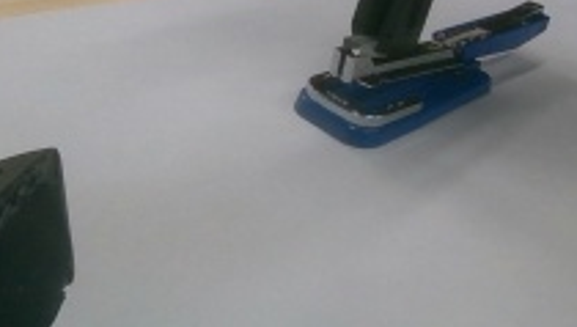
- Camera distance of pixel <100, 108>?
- 30.0 cm
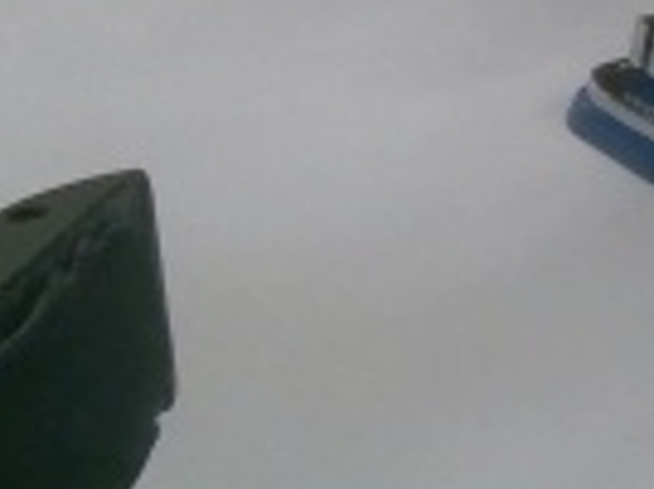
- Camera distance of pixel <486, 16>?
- 38.5 cm
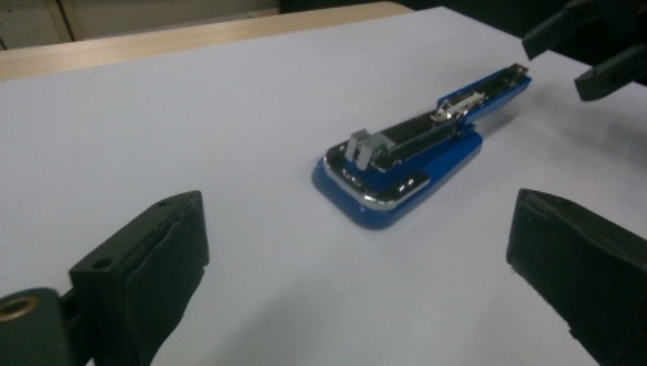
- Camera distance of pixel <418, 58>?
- 36.3 cm
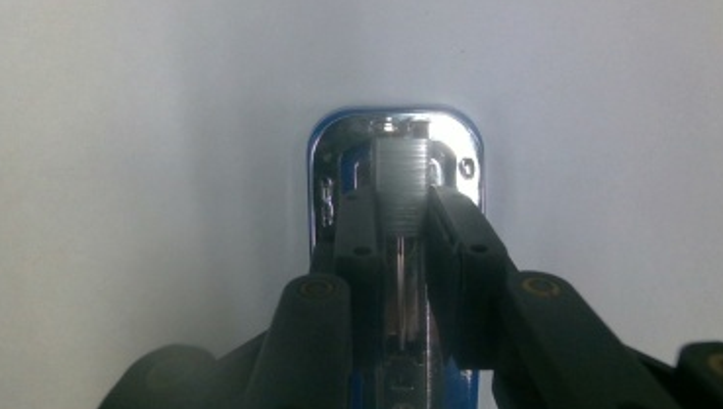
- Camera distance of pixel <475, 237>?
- 8.0 cm
